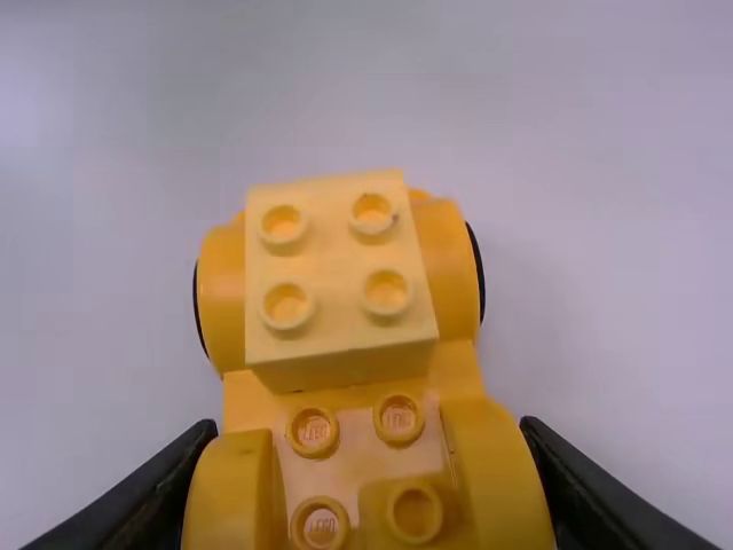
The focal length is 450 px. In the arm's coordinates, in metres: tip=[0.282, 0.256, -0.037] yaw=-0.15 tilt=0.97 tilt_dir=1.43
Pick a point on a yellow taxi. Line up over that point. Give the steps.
Yellow taxi: at (343, 269)
Where the gripper would land: (371, 445)
Error right in the picture ≈ -0.005 m
Error up in the picture ≈ 0.025 m
Picture right, in the arm's axes = (cos(yaw), sin(yaw)) = (cos(-0.15), sin(-0.15)) = (0.989, -0.149)
Picture up, in the arm's axes = (-sin(yaw), cos(yaw)) = (0.149, 0.989)
Move = error right * picture right + error up * picture up = -0.005 * (0.989, -0.149) + 0.025 * (0.149, 0.989) = (-0.001, 0.025) m
Goal = tip + move = (0.282, 0.256) + (-0.001, 0.025) = (0.281, 0.281) m
Length of the move = sqrt((-0.001)^2 + 0.025^2) = 0.025 m
Already lined up (within 0.02 m)? 0.025 >= 0.02, so no
